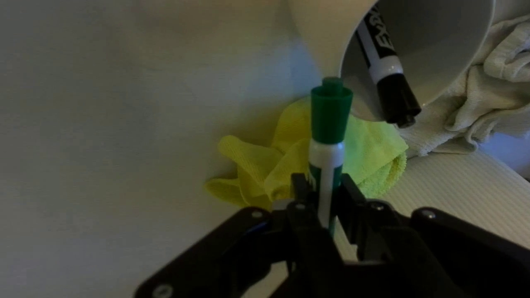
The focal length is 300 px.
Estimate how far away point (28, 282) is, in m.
0.37
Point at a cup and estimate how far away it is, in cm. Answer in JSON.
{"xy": [434, 45], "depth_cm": 17.6}
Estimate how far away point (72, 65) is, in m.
0.21
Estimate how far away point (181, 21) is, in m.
0.21
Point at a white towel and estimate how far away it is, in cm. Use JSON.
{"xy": [467, 107], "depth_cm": 32.1}
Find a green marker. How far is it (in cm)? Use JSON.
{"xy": [330, 118], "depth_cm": 12.9}
